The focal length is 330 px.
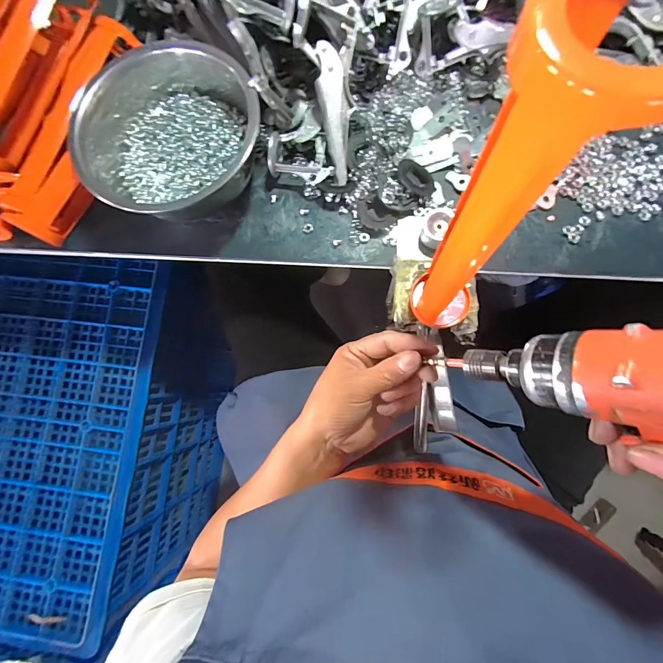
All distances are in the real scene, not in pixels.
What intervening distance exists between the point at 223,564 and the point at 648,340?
0.872 ft

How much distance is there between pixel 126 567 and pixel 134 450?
8.62 inches

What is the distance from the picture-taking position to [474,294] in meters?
0.320

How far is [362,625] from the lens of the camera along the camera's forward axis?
0.571 ft

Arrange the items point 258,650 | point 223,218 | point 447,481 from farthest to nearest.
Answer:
1. point 223,218
2. point 447,481
3. point 258,650

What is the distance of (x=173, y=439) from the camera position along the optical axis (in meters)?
0.660

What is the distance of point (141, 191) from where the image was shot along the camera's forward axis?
369 millimetres

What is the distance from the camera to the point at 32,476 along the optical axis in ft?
1.831

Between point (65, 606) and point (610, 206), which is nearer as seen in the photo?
point (610, 206)

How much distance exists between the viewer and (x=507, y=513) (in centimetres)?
24.1

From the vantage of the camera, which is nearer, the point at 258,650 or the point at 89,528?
the point at 258,650

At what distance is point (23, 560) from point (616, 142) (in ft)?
3.291

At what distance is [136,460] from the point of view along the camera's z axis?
1.800 ft

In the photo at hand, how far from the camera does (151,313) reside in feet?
1.857

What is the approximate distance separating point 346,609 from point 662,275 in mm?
426

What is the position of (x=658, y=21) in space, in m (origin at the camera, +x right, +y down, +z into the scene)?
(0.335, -0.318, 0.341)

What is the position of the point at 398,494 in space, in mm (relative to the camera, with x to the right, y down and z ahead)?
(51, 124, 253)

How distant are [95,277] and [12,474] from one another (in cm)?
36.1

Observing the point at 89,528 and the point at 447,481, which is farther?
the point at 89,528

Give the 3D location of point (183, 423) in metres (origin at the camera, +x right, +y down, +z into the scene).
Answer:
(-0.314, 0.195, 0.704)

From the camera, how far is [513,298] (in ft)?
3.056

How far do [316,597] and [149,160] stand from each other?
1.454ft

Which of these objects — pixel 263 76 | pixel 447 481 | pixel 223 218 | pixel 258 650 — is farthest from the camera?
pixel 223 218
